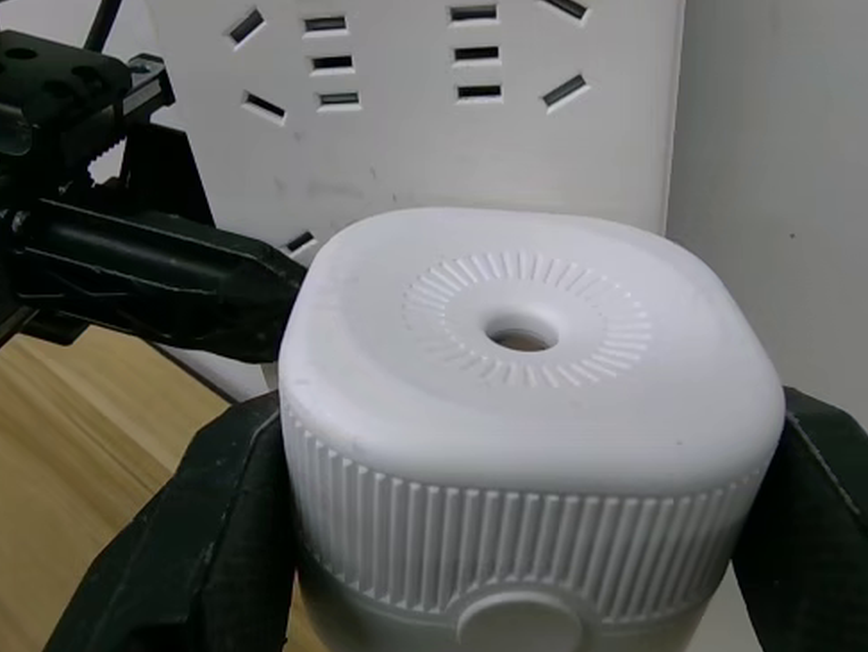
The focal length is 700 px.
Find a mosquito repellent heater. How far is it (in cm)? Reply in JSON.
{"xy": [525, 420], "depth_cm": 6.8}
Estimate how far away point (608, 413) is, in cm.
7.1
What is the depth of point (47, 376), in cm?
49.7
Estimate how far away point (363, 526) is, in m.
0.07
